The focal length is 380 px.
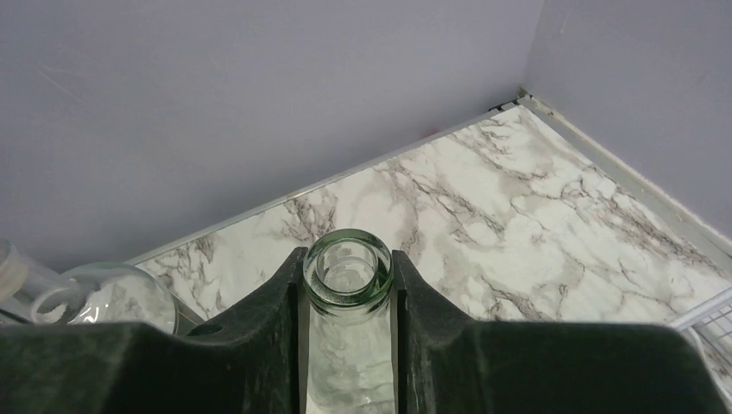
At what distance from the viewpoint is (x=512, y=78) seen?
0.571 m

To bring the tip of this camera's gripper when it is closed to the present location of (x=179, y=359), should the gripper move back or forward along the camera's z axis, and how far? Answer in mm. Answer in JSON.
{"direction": "back", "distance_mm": 117}

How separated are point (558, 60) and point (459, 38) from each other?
14.8cm

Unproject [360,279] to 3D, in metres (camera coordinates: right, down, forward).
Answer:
(-0.002, 0.022, 0.115)

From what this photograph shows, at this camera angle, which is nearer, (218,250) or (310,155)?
(218,250)

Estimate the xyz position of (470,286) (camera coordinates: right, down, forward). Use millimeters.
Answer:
(105, 80, 386)

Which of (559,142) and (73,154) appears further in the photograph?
(559,142)

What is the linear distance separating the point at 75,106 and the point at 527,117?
0.530 metres

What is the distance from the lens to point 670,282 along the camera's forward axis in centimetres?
37.3

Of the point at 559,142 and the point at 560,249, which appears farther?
the point at 559,142

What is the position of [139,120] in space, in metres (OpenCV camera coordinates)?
(-0.224, -0.087, 0.363)

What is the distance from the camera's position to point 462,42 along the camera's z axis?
1.570 feet

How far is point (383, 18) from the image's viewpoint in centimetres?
40.5

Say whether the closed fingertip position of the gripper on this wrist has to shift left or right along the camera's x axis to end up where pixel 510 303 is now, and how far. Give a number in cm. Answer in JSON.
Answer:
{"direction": "right", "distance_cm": 14.7}

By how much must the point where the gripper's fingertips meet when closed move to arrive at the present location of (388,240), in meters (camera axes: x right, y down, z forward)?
(0.028, 0.016, 0.277)

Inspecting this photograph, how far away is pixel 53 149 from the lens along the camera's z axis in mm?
346

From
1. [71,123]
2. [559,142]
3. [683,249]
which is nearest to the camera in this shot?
[71,123]

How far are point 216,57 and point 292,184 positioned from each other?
0.198m

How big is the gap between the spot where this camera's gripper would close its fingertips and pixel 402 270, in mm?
36

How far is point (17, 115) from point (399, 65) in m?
0.379

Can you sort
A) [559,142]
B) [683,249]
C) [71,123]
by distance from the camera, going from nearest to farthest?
1. [71,123]
2. [683,249]
3. [559,142]

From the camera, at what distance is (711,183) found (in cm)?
38.8

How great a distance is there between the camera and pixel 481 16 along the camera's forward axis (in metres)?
0.462

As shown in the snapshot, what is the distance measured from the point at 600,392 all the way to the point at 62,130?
437mm

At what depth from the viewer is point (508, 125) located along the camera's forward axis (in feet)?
1.721

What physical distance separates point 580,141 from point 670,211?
0.442ft

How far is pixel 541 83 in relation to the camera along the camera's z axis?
550 mm
